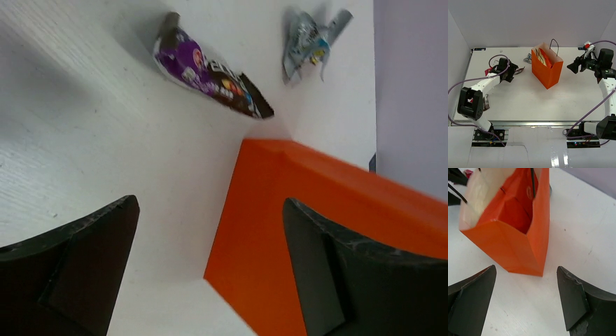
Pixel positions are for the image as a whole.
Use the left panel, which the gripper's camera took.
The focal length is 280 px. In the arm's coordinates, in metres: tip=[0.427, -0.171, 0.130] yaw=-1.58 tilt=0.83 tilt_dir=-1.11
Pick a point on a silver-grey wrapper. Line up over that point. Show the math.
Silver-grey wrapper: pixel (308, 42)
Where the gripper would land: (115, 139)
Offset right in the image ≈ 0.223 m
Offset up in the image ≈ 0.055 m
Image right, in the arm's axes = (cos(yaw), sin(yaw)) = (cos(-1.58), sin(-1.58)) = (-0.009, -1.000)
Image up, in the arm's axes = (-sin(yaw), cos(yaw)) = (1.000, -0.009)
Move = offset right × image right + offset up × image up = 0.223 × (-0.009, -1.000) + 0.055 × (1.000, -0.009) = (0.053, -0.223) m
Target = tip + move = (0.427, -0.171) + (0.053, -0.223) = (0.480, -0.394) m
Length of the move = √(0.053² + (-0.223)²) = 0.229 m
Already lined up (within 0.02 m)? 0.229 ≥ 0.02, so no
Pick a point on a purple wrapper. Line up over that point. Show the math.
Purple wrapper: pixel (210, 72)
Where the gripper would land: (115, 139)
Offset right in the image ≈ 0.065 m
Offset up in the image ≈ 0.048 m
Image right, in the arm's axes = (cos(yaw), sin(yaw)) = (cos(-1.58), sin(-1.58)) = (-0.009, -1.000)
Image up, in the arm's axes = (-sin(yaw), cos(yaw)) = (1.000, -0.009)
Move = offset right × image right + offset up × image up = 0.065 × (-0.009, -1.000) + 0.048 × (1.000, -0.009) = (0.047, -0.065) m
Target = tip + move = (0.427, -0.171) + (0.047, -0.065) = (0.474, -0.236) m
Length of the move = √(0.047² + (-0.065)²) = 0.080 m
Already lined up (within 0.02 m)? 0.080 ≥ 0.02, so no
